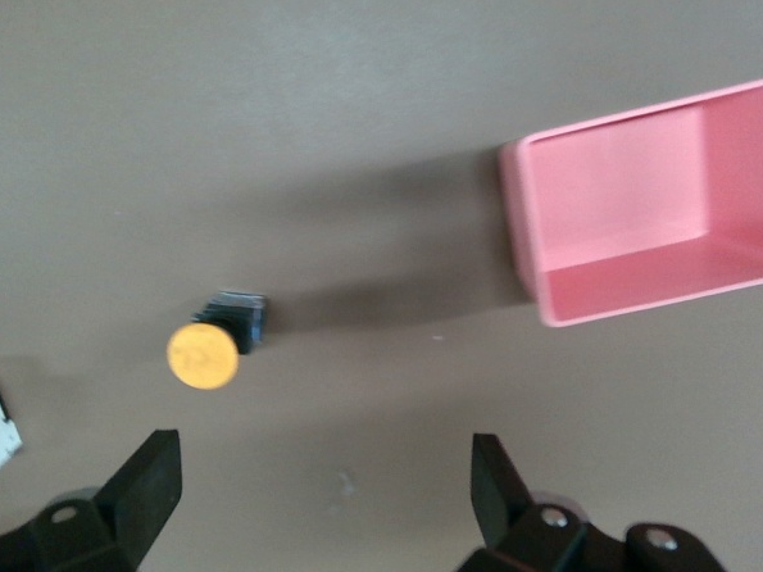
If the gripper must move away from the button at pixel (200, 355), should it shift left or right in this view?
1: right
2: left
1
Of the left or right border of the picture, which does the button at pixel (200, 355) sit nearer to?
1: left
2: right
1
